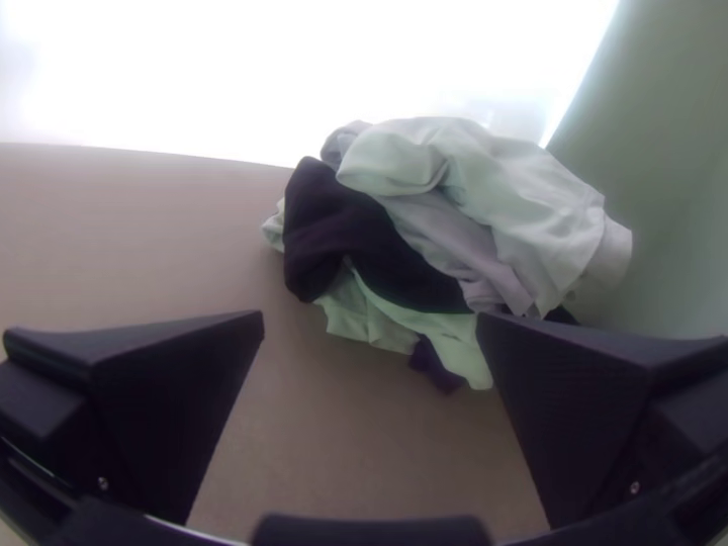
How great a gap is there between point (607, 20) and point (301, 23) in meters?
0.633

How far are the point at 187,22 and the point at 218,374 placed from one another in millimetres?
611

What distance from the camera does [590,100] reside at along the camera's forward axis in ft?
1.858

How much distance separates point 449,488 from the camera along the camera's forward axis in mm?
252

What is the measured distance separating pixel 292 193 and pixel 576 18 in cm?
66.6

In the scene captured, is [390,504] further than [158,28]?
No

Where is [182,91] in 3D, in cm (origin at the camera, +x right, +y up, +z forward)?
(-33.3, 31.6, 50.2)

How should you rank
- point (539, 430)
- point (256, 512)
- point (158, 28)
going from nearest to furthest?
point (539, 430) < point (256, 512) < point (158, 28)

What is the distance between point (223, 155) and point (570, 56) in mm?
714

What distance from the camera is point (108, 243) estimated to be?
312mm

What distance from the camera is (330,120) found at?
60.2 centimetres

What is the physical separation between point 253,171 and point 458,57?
42.3 cm

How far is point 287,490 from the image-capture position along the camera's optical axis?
22.2cm

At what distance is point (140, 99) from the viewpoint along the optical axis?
0.488m

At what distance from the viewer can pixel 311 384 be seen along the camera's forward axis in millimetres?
292

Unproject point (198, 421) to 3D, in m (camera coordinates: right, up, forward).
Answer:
(-0.039, -0.037, 0.072)

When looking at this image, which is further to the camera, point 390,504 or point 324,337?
point 324,337

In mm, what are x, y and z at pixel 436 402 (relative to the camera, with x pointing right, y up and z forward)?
(67, -125, 311)

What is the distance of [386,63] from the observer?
0.533 meters

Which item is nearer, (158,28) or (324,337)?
(324,337)

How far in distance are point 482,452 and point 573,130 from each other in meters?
0.694

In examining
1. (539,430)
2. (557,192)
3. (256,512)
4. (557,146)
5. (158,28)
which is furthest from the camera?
(557,146)

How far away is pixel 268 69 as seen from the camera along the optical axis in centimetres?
51.2
